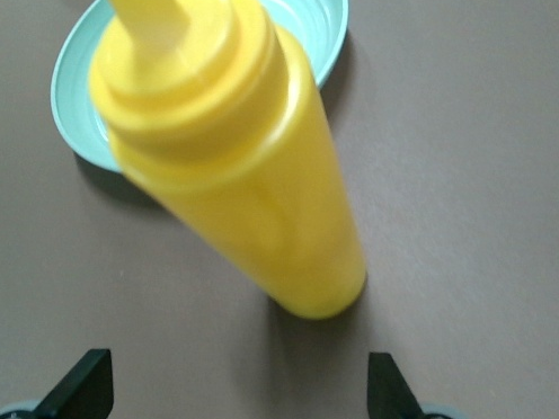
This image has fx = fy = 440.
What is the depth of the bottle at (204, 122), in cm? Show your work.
True size ≈ 4.2 cm
Endpoints: (113, 155), (315, 84)
Apparent size = √((315 − 113)² + (155 − 84)²) = 214 px
Distance = focal length × true size ÷ apparent size = 440 × 4.2 ÷ 214 = 8.6 cm
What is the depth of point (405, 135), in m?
0.232
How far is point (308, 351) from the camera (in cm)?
19.7
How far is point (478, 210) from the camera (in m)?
0.205
